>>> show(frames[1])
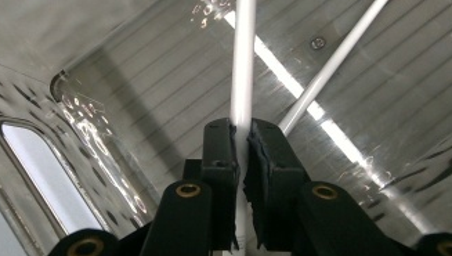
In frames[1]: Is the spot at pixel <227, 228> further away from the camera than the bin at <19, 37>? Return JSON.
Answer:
{"estimate": false}
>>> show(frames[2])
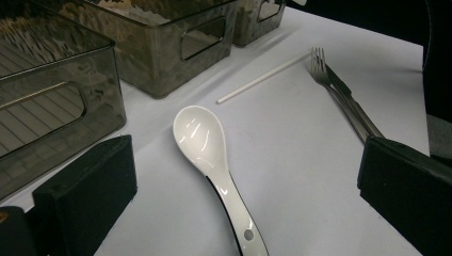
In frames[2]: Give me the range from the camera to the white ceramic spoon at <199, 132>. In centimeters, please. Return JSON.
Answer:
{"estimate_cm": 21.1}
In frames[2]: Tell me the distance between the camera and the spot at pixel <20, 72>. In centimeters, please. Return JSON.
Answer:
{"estimate_cm": 12.7}
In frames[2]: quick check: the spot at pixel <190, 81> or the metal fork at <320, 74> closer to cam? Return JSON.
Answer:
{"estimate": "spot at pixel <190, 81>"}
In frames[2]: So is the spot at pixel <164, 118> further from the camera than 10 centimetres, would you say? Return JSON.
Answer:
{"estimate": true}
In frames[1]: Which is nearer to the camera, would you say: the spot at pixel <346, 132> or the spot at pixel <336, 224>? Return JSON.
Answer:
{"estimate": "spot at pixel <336, 224>"}
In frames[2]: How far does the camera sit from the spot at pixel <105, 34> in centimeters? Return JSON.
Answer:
{"estimate_cm": 22.8}
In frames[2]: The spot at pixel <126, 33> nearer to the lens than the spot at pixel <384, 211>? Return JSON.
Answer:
{"estimate": false}
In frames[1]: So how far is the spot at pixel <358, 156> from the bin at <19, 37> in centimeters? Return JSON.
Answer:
{"estimate_cm": 16.4}
